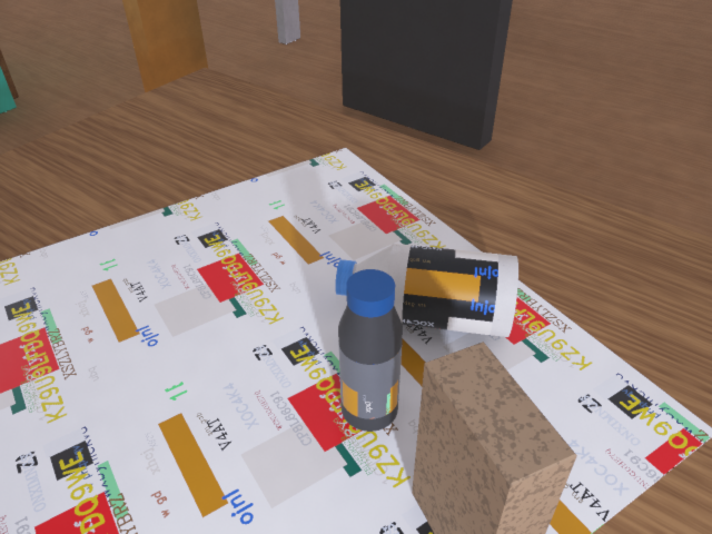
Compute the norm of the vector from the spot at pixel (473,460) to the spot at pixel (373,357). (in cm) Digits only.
11

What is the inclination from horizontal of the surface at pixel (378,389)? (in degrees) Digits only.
90

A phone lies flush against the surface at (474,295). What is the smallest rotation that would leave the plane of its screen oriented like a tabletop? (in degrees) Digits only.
52

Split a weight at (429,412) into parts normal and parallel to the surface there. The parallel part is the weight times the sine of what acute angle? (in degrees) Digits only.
90

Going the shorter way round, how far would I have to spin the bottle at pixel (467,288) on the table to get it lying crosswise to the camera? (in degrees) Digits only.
10

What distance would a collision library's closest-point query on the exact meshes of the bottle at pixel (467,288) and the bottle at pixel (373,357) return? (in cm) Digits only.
5

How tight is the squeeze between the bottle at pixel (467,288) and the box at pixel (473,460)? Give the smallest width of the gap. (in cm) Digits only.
11

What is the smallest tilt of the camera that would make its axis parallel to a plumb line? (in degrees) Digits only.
50

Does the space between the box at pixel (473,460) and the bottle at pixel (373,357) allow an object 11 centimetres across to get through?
Nope

